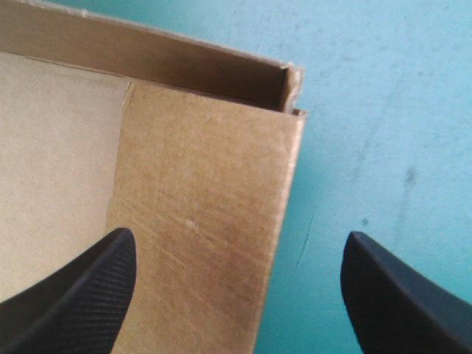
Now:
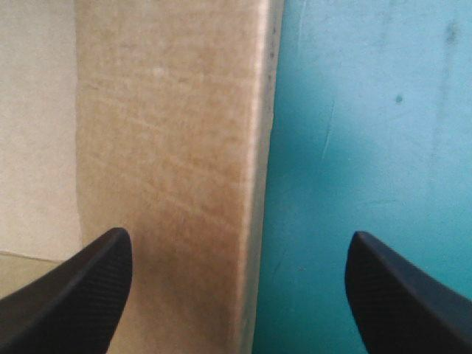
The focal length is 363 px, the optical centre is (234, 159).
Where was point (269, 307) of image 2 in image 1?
out of view
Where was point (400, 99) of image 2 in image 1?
[366, 221]
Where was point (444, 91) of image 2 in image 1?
[401, 220]
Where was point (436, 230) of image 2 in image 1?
hidden
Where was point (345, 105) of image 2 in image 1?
[321, 220]
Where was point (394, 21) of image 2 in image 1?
[366, 159]
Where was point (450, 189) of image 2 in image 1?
hidden
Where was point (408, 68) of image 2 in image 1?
[374, 197]
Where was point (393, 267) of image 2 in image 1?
on the gripper
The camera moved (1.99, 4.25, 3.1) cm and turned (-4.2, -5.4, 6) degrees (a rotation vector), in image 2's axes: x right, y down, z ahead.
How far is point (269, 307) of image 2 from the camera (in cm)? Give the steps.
Match in image 1: out of view, so can't triangulate
Depth by eye ≈ 21.8 cm
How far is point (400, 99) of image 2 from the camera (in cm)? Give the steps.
Match in image 1: (366, 221)
Lens distortion: small
Corrected for the turn = (366, 221) rotated by (4.2, 5.4, -6) degrees = (409, 180)
Disparity in y = 180 − 99 = 81 px
Pixels from centre = 180 − 159 = 21 px
Depth = (focal length × move down − pixels from centre × move ahead) ÷ disparity = (363 × 4.25 − 21 × 3.1) ÷ 81 = (1542.75 − 65.1) ÷ 81 = 1477.65 ÷ 81 = 18.2 cm
